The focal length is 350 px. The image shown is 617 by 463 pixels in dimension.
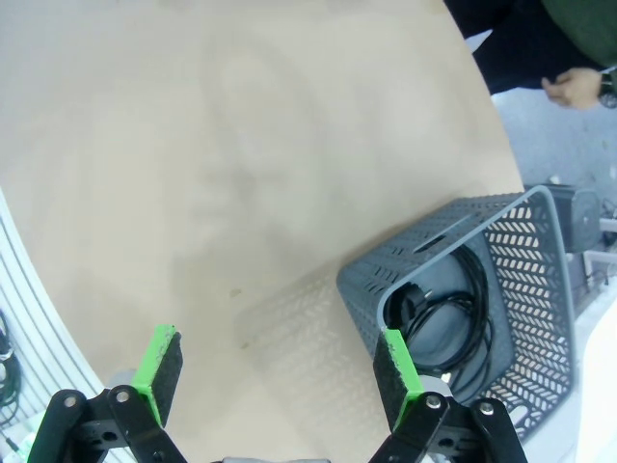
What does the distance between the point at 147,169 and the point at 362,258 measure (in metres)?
0.238

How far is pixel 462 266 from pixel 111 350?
422 millimetres

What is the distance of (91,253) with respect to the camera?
12.19 inches

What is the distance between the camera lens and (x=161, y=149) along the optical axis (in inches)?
12.52

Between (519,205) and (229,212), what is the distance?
0.307m

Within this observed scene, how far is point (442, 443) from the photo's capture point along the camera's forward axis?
0.281ft

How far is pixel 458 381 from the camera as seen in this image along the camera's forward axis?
42.4cm

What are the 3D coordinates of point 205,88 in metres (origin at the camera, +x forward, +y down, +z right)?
(0.322, -0.152, -0.104)

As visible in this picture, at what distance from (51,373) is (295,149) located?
379 millimetres

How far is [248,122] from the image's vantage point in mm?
336

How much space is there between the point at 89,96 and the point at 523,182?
1.786 m

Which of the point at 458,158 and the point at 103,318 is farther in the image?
the point at 458,158

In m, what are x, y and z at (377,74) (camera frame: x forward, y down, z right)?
(0.363, -0.187, 0.079)

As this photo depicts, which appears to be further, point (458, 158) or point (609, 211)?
point (609, 211)

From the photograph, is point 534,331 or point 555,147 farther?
point 555,147

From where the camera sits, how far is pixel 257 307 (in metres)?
0.357

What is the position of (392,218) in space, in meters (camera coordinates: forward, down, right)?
(0.383, -0.023, 0.095)

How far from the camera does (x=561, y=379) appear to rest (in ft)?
1.174

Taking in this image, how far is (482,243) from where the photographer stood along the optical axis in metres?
0.414

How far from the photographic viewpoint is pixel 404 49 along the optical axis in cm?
36.8

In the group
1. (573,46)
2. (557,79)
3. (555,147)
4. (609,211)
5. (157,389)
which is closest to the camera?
(157,389)

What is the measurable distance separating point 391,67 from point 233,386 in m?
0.405

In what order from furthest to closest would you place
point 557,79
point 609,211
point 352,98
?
point 609,211 > point 557,79 > point 352,98
